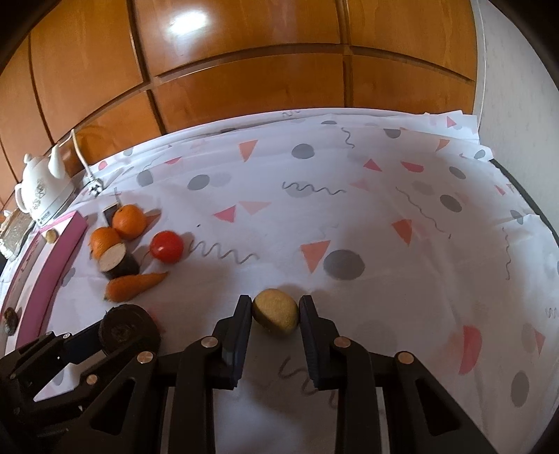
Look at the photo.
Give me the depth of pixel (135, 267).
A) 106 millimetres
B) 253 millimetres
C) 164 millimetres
C)
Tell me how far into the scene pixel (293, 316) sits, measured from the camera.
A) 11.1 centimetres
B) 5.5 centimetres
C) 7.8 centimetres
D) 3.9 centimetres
A)
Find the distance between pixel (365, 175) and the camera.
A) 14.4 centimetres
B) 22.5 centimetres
B)
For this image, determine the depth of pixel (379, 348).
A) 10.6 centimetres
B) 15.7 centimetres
A)
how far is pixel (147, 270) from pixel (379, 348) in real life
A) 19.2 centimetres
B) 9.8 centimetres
A)
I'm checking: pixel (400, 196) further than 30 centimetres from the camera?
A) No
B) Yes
A)
